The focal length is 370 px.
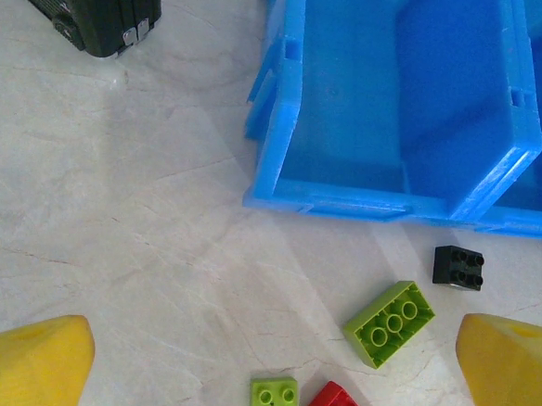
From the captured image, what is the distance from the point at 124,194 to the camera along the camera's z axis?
0.255m

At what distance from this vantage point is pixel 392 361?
0.282m

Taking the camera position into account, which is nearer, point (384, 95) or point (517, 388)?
point (517, 388)

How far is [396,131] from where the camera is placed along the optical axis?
0.321 metres

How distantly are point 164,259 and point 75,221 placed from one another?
0.210ft

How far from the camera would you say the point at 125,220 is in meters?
0.252

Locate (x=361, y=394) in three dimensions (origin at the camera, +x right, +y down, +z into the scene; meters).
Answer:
(0.067, 0.143, 0.271)

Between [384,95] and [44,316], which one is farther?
[384,95]

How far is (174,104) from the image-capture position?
276 millimetres

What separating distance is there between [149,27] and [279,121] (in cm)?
14.5

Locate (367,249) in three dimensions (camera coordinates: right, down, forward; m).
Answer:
(0.079, 0.038, 0.295)

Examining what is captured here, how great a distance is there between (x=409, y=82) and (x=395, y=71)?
0.023 metres

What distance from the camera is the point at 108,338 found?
0.235 meters

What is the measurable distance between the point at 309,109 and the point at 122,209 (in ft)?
0.546

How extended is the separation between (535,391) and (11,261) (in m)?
0.268

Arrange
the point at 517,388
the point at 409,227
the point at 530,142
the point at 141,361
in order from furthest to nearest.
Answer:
the point at 409,227
the point at 141,361
the point at 530,142
the point at 517,388

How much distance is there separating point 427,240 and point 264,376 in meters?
0.174

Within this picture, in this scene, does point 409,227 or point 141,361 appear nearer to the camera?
point 141,361

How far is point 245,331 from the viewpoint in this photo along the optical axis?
259 mm

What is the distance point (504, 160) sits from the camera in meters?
0.216

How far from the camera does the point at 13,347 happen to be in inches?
2.88

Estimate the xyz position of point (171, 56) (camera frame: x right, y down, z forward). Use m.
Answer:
(-0.078, -0.115, 0.283)

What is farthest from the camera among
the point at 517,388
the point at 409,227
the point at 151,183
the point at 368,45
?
the point at 368,45
